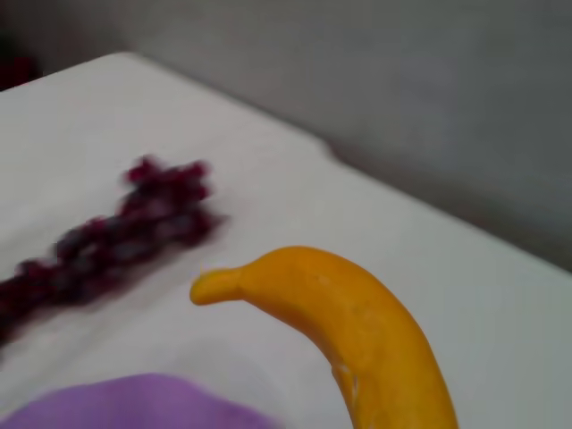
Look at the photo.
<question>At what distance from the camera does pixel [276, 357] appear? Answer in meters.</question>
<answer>0.409 meters</answer>
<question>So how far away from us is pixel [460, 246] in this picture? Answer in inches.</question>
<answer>20.0 inches</answer>
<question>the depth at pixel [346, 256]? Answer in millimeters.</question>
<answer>495 millimeters</answer>
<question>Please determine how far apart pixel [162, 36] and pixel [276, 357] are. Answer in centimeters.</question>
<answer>54.9 centimeters</answer>
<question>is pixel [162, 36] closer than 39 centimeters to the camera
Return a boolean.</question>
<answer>false</answer>
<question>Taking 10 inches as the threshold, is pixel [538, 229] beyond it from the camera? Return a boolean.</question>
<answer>true</answer>
